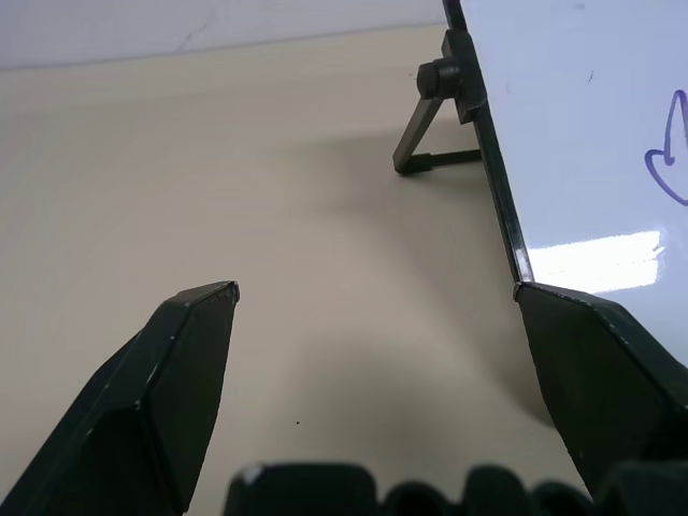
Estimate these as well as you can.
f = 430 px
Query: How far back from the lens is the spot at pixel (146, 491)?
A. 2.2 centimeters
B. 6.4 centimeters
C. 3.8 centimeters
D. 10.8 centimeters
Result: B
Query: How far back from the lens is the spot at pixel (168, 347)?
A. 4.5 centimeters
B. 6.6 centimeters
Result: B
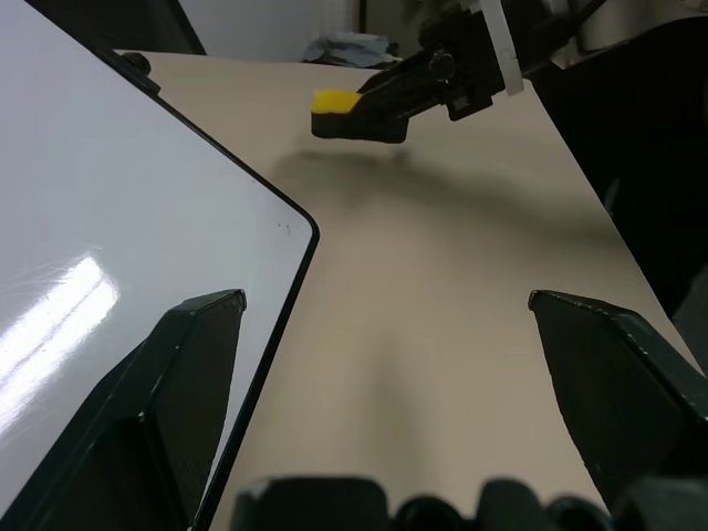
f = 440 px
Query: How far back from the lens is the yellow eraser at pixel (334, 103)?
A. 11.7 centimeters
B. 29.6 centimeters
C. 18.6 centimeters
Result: B
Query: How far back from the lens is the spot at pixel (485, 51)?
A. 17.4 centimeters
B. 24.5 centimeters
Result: B
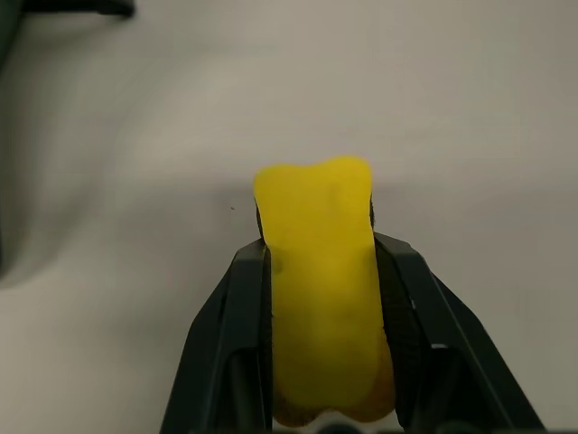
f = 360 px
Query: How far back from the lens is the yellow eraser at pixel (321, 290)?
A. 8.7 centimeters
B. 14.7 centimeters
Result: A
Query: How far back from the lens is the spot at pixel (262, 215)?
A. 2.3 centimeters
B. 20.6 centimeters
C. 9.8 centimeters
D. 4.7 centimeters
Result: C
